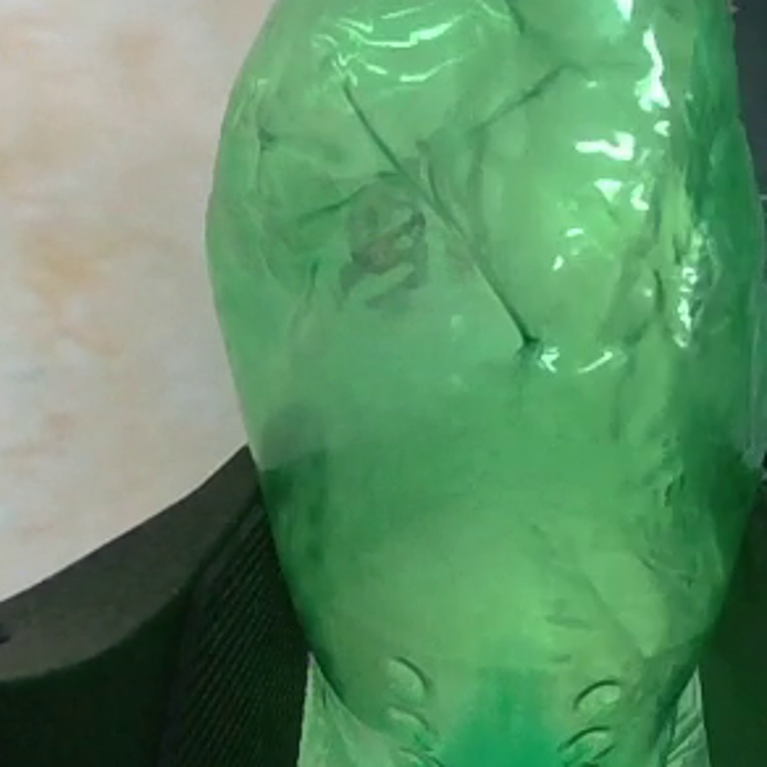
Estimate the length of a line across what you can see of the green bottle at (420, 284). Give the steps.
Actual size ≈ 5.0 cm
Opposite edges: (218, 305), (762, 251)
Apparent size = sqrt((762 - 218)^2 + (305 - 251)^2) = 547 px
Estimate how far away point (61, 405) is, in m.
0.289
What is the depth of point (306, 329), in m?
0.098
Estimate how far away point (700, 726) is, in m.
0.121
